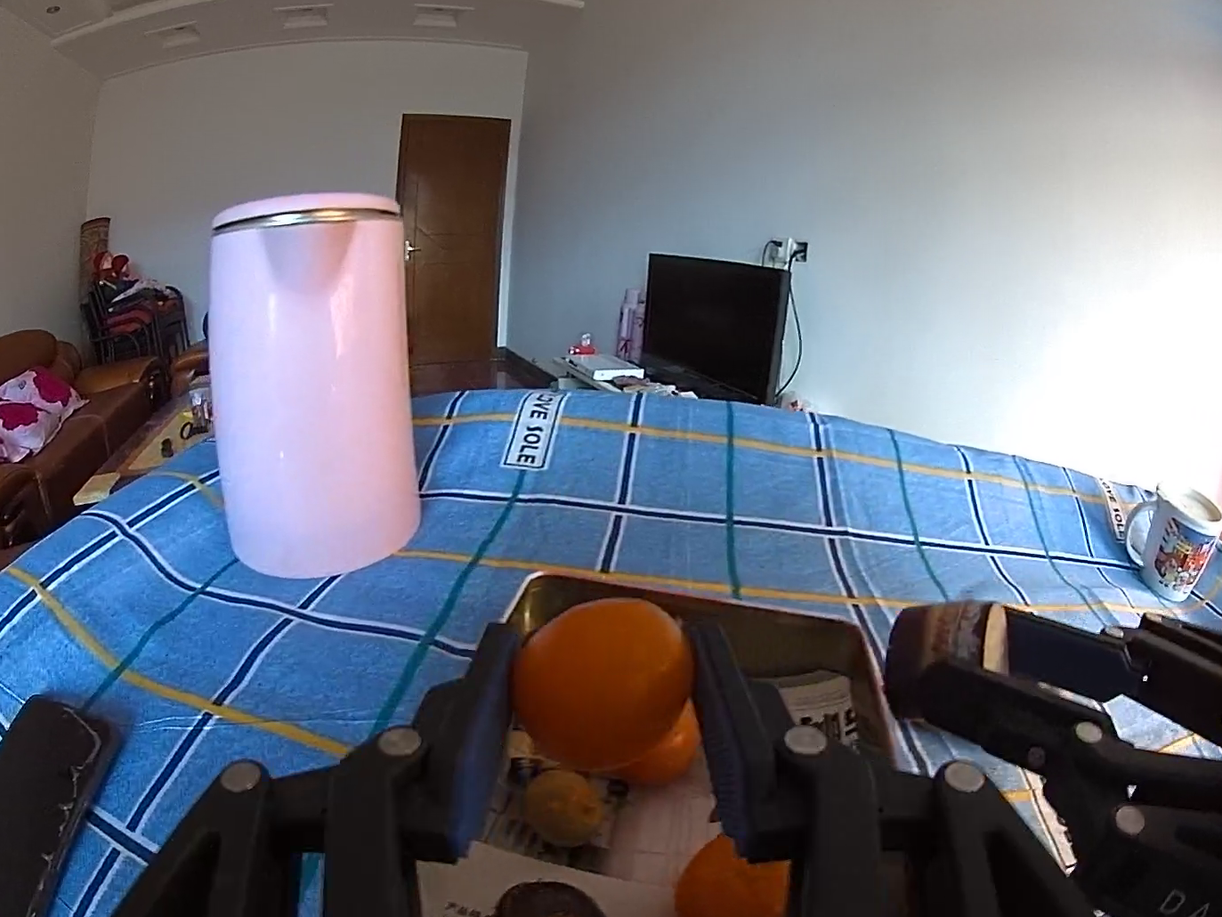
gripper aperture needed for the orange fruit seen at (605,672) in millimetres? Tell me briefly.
37 mm wide.
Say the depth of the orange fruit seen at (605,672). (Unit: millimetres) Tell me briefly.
100 mm.
